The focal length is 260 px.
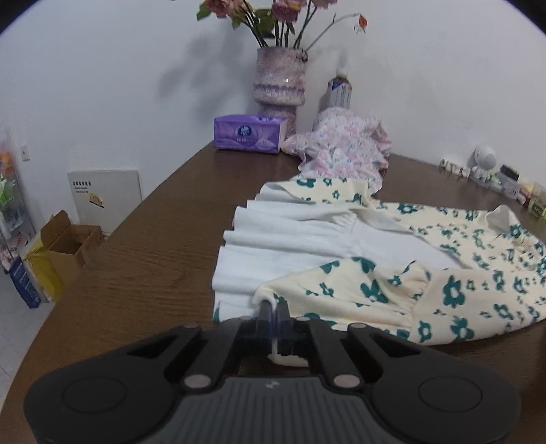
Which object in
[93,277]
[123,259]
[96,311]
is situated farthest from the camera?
[123,259]

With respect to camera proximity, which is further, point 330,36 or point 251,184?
point 330,36

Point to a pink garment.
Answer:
[345, 146]

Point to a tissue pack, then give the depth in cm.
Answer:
(248, 133), 46.2 cm

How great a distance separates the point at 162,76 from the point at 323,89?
487 mm

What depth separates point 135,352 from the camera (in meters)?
0.072

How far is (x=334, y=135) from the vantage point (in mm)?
458

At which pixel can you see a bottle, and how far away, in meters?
[339, 91], 0.534 meters

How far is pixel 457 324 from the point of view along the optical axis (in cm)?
16.1

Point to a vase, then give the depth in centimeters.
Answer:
(280, 81), 49.3 centimeters

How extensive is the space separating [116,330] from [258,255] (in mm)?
138

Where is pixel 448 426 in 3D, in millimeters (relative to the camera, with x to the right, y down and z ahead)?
(39, 40, 36)

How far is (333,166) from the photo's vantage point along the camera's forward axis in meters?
0.353

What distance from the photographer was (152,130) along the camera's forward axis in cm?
70.3

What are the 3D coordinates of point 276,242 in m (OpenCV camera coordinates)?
(0.003, -0.006, 0.235)

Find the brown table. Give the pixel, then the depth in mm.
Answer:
[143, 259], 221 mm

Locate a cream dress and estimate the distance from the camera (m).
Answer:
(454, 293), 0.182 m

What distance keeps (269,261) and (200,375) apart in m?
0.164

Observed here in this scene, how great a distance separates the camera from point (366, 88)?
0.576 metres

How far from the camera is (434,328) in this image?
158 mm

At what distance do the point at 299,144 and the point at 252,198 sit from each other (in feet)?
0.774

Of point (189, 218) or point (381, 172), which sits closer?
point (189, 218)

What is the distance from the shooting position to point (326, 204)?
0.292 meters
